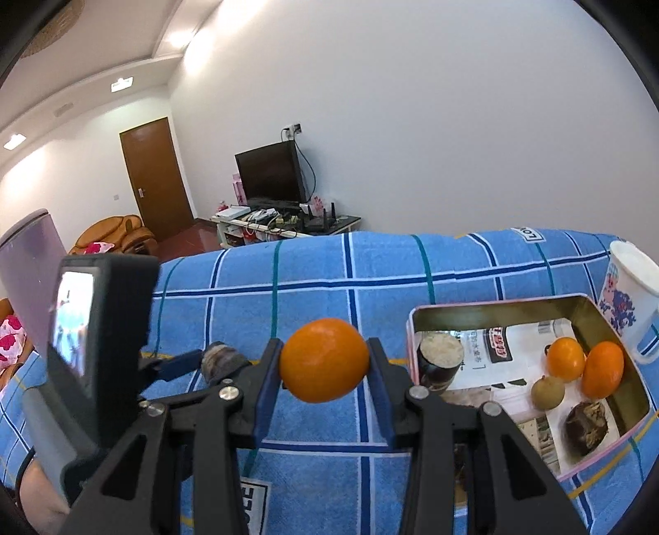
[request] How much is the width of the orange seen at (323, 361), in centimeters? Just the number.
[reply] 3.7
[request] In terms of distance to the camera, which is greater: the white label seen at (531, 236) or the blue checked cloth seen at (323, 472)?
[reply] white label
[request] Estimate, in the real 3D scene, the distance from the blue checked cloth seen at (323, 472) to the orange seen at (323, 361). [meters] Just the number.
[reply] 0.098
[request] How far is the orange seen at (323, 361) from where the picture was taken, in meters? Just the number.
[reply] 0.093
